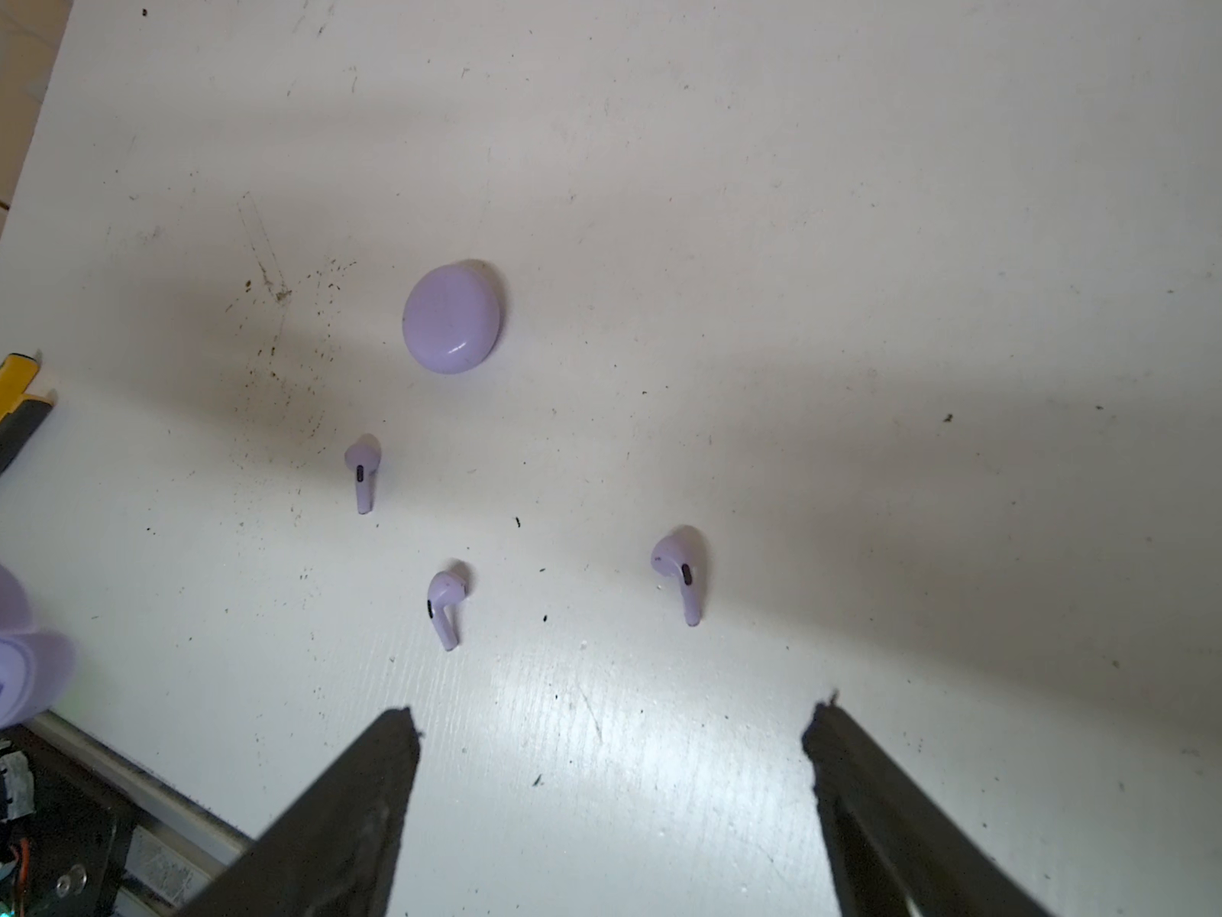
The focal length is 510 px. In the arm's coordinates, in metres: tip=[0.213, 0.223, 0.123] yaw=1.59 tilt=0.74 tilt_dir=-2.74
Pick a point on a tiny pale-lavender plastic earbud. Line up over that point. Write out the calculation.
Tiny pale-lavender plastic earbud: pixel (671, 555)
Where the gripper would land: (699, 643)
Offset right in the image ~ -0.007 m
Offset up in the image ~ 0.031 m
Image right, in the arm's axes = (cos(yaw), sin(yaw)) = (cos(1.59), sin(1.59)) = (-0.019, 1.000)
Image up, in the arm's axes = (-sin(yaw), cos(yaw)) = (-1.000, -0.019)
Move = offset right * image right + offset up * image up = -0.007 * (-0.019, 1.000) + 0.031 * (-1.000, -0.019) = (-0.031, -0.008) m
New position = tip + move = (0.213, 0.223) + (-0.031, -0.008) = (0.182, 0.215) m
Length of the move = sqrt((-0.031)**2 + (-0.008)**2) = 0.032 m
Already lined up (within 0.02 m)? 0.032 >= 0.02, so no
